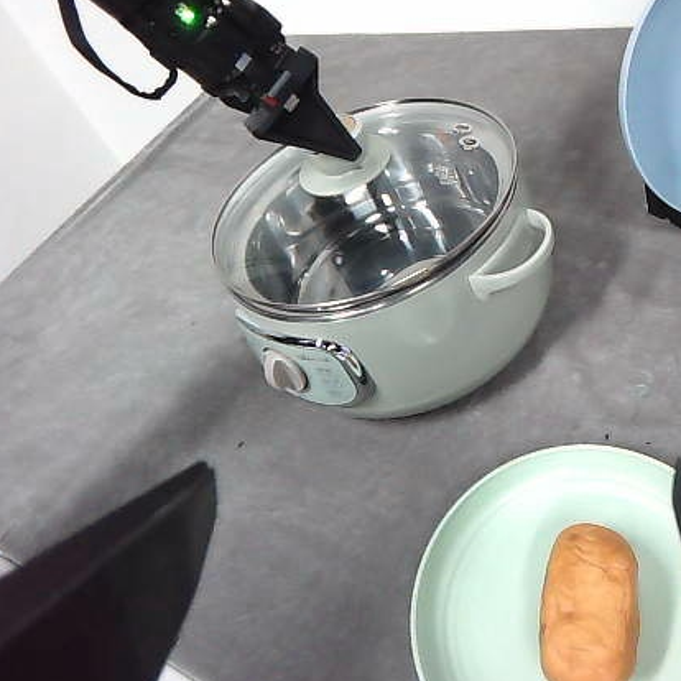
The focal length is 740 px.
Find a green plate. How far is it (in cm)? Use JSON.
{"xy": [481, 578], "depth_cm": 46.9}
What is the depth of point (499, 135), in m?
0.558
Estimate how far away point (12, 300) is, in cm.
87.0
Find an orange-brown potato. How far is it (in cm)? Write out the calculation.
Position in the image: (589, 599)
Endpoints: (542, 608), (637, 608)
Span in the image = 637 - 542 = 95 px
Physical span: about 5.1 cm
Depth = focal length * physical span / span in the image = 740 * 5.1 / 95 = 39.7 cm
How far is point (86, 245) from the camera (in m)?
0.903
